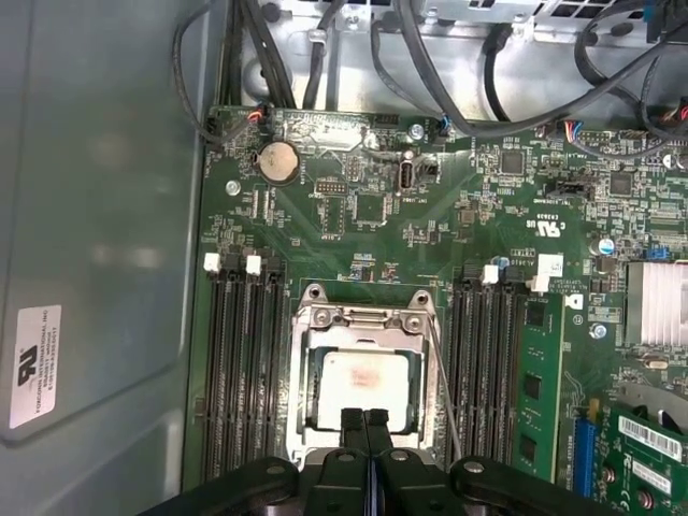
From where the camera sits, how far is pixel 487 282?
20.5 centimetres

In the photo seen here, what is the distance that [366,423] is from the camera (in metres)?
0.145

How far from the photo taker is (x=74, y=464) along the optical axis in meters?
0.132

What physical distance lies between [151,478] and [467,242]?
190 millimetres

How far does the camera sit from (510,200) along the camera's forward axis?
0.732ft

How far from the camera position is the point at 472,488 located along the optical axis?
0.334 ft

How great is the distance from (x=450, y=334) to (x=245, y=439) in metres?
0.118

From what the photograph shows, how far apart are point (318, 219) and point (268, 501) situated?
146 mm

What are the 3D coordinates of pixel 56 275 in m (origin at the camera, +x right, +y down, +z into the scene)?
(-0.079, 0.004, 0.117)

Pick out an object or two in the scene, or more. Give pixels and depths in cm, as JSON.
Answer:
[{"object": "green board", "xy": [355, 215], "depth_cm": 22.3}, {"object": "cover", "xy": [366, 318], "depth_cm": 21.5}, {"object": "socket", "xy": [306, 431], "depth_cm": 21.2}, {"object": "cpu", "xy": [364, 383], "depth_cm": 21.2}]

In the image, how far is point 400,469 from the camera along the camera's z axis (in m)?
0.105

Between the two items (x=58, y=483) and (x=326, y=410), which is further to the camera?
(x=326, y=410)

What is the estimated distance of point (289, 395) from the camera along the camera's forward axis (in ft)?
0.715

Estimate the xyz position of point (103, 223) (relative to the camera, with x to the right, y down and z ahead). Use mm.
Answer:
(-78, -13, 138)

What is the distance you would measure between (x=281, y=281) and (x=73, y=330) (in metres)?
0.103

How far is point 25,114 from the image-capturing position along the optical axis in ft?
0.322

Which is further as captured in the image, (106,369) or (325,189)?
(325,189)

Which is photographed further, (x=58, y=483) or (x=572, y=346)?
(x=572, y=346)
